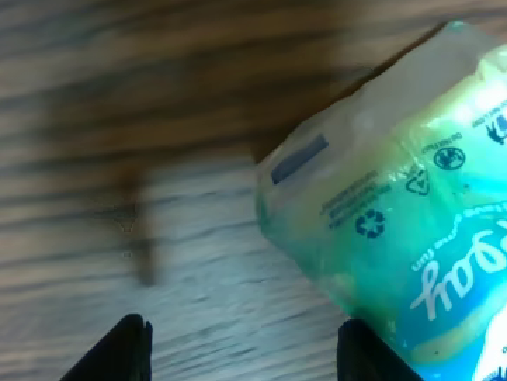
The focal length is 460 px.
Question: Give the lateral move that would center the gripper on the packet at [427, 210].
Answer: About 3.0 cm to the right, I think.

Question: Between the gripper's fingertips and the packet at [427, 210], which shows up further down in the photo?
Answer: In the photo, the gripper's fingertips appear further down.

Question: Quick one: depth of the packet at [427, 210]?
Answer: It's about 7.9 cm away.

